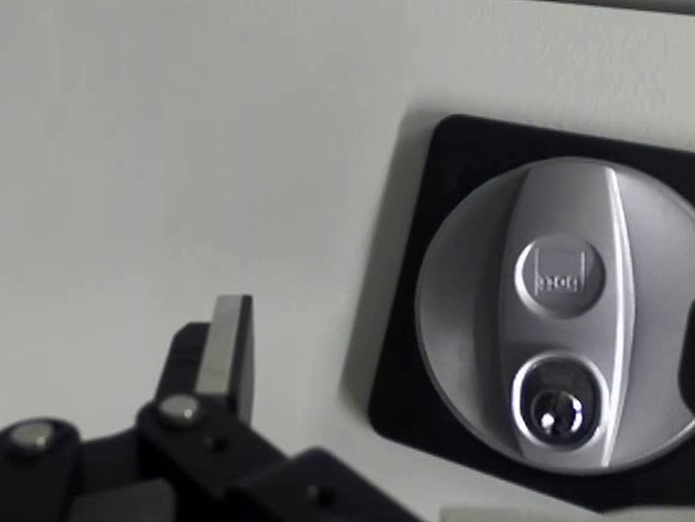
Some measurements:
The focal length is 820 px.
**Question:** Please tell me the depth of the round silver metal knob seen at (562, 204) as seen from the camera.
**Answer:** 20.1 centimetres

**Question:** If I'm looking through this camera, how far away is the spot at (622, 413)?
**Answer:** 19.6 centimetres

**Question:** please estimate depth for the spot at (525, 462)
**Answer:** 20.5 centimetres

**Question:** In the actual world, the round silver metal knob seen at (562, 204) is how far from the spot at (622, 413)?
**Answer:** 5.1 centimetres

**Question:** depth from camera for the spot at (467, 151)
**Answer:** 21.8 centimetres

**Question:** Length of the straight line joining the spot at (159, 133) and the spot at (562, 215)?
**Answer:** 12.9 centimetres

